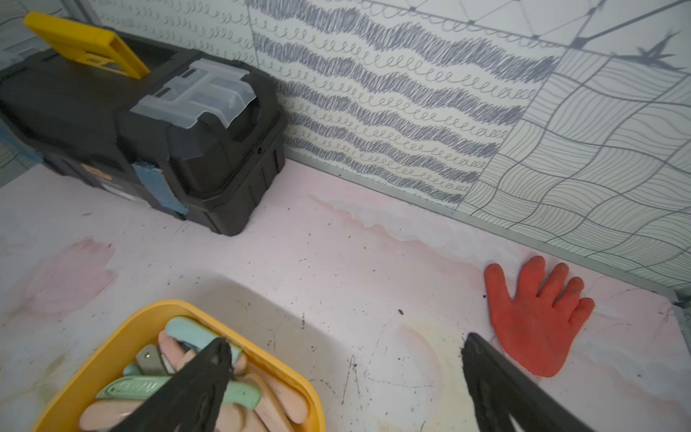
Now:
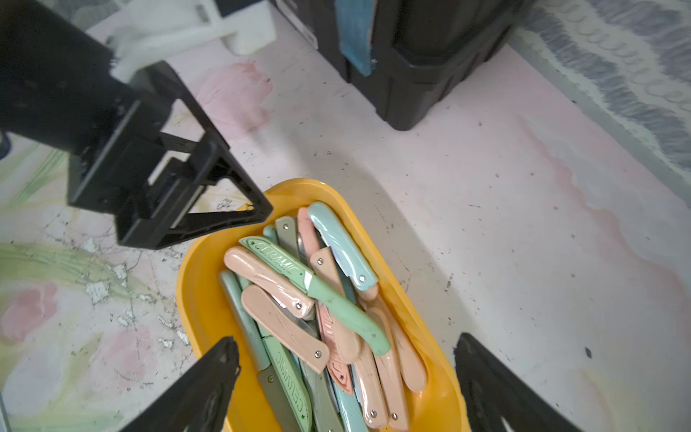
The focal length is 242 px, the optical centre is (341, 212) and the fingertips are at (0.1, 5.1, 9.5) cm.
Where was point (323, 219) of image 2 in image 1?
[182, 329]
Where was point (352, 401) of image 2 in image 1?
out of view
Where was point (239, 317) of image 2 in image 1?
out of view
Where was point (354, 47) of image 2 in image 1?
[168, 201]
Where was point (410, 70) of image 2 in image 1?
[204, 202]
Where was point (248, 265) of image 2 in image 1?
[108, 413]
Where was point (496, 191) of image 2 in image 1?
[312, 244]
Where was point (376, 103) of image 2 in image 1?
[208, 225]
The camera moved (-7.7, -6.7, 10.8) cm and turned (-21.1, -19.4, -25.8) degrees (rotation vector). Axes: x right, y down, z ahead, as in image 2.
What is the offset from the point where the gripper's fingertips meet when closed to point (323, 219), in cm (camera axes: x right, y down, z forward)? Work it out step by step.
Same point in image 1: (182, 329)
Lens distortion: small
With the camera's turn undone = (182, 329) rotated by (21.1, 19.4, 25.8) degrees = (275, 177)
Disparity in x = 275 - 323 = -48 px
Pixels from centre = 275 - 341 = -66 px
Depth = (focal length * move right - pixels from centre * move ahead) / disparity = (242 * (-7.7) - (-66) * 10.8) / (-48) = (-1863.4 - (-712.8)) / (-48) = -1150.6 / (-48) = 24.0 cm
Right of the camera = (x - centre x) * depth / focal length = (323 - 341) * 24.0 / 242 = -1.8 cm
Down from the camera = (y - centre y) * depth / focal length = (219 - 212) * 24.0 / 242 = 0.7 cm
From the fingertips = (right, down, depth) - fingertips = (-1.8, 0.7, 24.0) - (0.1, 5.1, 9.5) = (-1.9, -4.4, 14.5) cm
Between the fingers? no
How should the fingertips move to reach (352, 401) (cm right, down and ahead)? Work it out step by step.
Same point in image 1: out of view, so can't triangulate
Depth by eye ~ 22.2 cm
Right of the camera ~ 1.0 cm
Down from the camera ~ 16.2 cm
From the fingertips = (right, down, depth) - fingertips = (1.0, 16.2, 22.2) - (0.1, 5.1, 9.5) = (0.9, 11.1, 12.7) cm
Between the fingers? no
